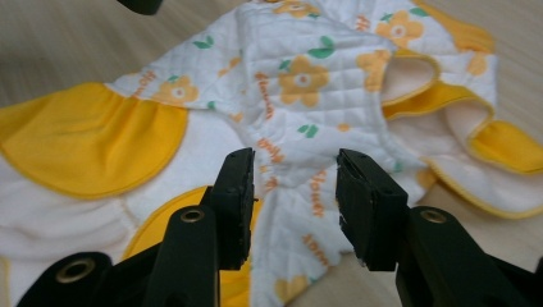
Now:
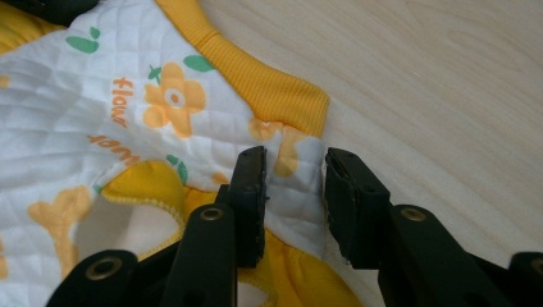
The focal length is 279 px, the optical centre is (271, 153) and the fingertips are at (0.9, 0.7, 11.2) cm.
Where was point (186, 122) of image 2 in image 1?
[404, 45]
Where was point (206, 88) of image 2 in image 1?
[424, 25]
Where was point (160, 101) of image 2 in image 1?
[386, 34]
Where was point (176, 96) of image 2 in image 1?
[400, 30]
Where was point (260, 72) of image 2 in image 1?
[456, 23]
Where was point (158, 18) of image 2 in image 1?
out of view
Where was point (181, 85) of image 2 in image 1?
[406, 23]
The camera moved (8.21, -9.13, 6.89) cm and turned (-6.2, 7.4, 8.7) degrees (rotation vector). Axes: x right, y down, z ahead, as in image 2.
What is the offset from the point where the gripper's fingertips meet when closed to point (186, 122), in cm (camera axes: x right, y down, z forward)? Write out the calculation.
Match in image 1: (404, 45)
Lens distortion: small
Corrected for the turn = (404, 45) rotated by (6.2, -7.4, -8.7) degrees = (348, -2)
Shift in x = 348 - 186 = 162 px
Pixels from centre = 348 - 271 = 77 px
Depth = (focal length × move right - pixels from centre × move ahead) / shift = (279 × 8.21 - 77 × 6.89) / 162 = (2290.59 - 530.53) / 162 = 1760.06 / 162 = 10.9 cm
Right of the camera = (x - centre x) × depth / focal length = (186 - 271) × 10.9 / 279 = -3.3 cm
Down from the camera = (y - centre y) × depth / focal length = (122 - 153) × 10.9 / 279 = -1.2 cm
From the fingertips = (right, down, depth) - fingertips = (-3.3, -1.2, 10.9) - (0.9, 0.7, 11.2) = (-4.2, -1.9, -0.3) cm
Would closing now pinch that exact spot? no
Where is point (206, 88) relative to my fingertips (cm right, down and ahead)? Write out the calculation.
Match in image 1: (424, 25)
Lens distortion: small
Corrected for the turn = (424, 25) rotated by (6.2, -7.4, -8.7) degrees = (365, -24)
Shift in x = 365 - 206 = 159 px
Pixels from centre = 365 - 271 = 94 px
Depth = (focal length × move right - pixels from centre × move ahead) / shift = (279 × 8.21 - 94 × 6.89) / 159 = (2290.59 - 647.66) / 159 = 1642.93 / 159 = 10.3 cm
Right of the camera = (x - centre x) × depth / focal length = (206 - 271) × 10.3 / 279 = -2.4 cm
Down from the camera = (y - centre y) × depth / focal length = (88 - 153) × 10.3 / 279 = -2.4 cm
From the fingertips = (right, down, depth) - fingertips = (-2.4, -2.4, 10.3) - (0.9, 0.7, 11.2) = (-3.3, -3.1, -0.9) cm
Would closing now pinch that exact spot? no
